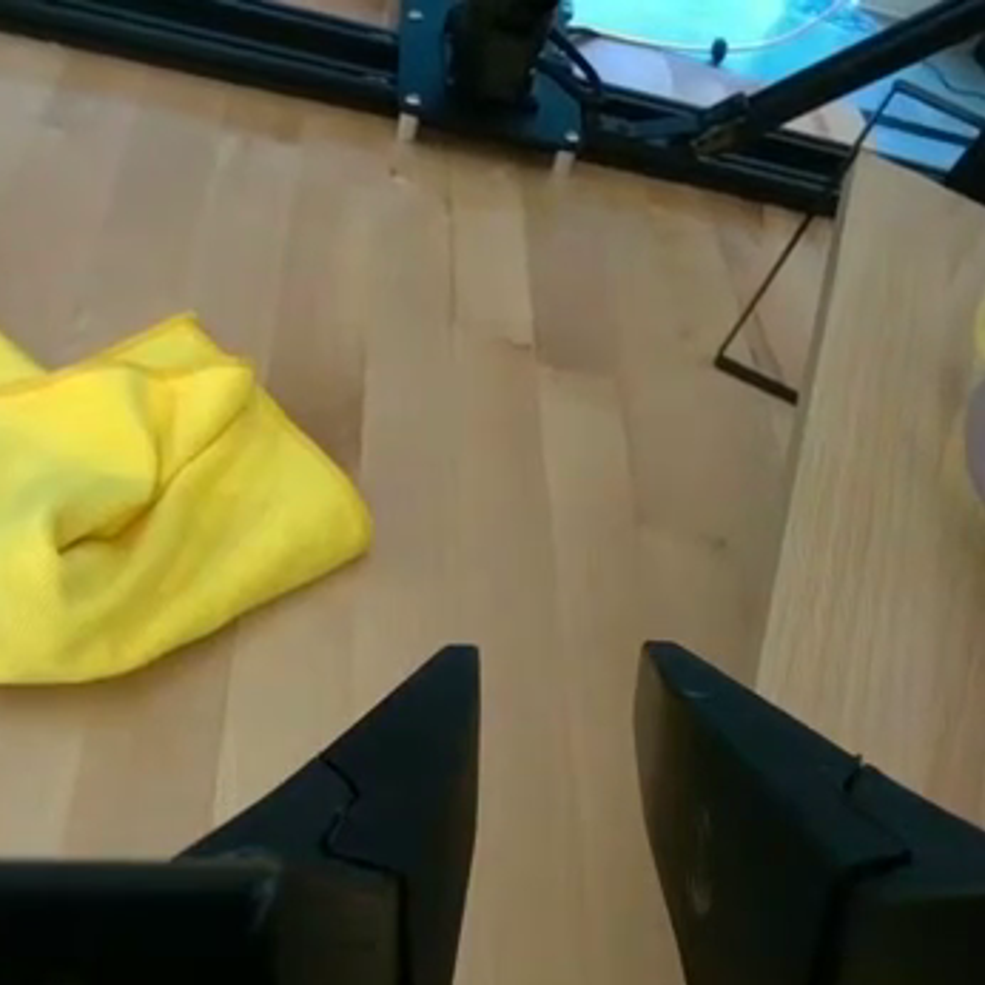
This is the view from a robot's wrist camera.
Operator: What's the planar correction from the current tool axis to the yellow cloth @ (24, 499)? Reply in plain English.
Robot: Move 17.5 centimetres left and 5.1 centimetres down.
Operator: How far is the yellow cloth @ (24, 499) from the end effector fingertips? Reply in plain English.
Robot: roughly 28.5 centimetres
